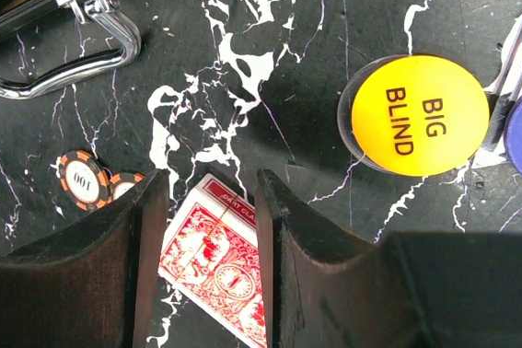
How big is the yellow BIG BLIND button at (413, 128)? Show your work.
Real span ≈ 4.9 cm
Edges: (413, 54), (413, 177)
Span in pixels = 177 - 54 = 123 px
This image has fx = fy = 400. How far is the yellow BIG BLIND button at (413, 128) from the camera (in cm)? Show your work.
Depth = focal length * real span / span in pixels = 400 * 4.9 / 123 = 15.9 cm
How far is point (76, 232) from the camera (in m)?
0.086
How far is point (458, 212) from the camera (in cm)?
16.9
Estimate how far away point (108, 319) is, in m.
0.078
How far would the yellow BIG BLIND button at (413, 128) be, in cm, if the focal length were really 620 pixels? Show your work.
Depth = focal length * real span / span in pixels = 620 * 4.9 / 123 = 24.7 cm
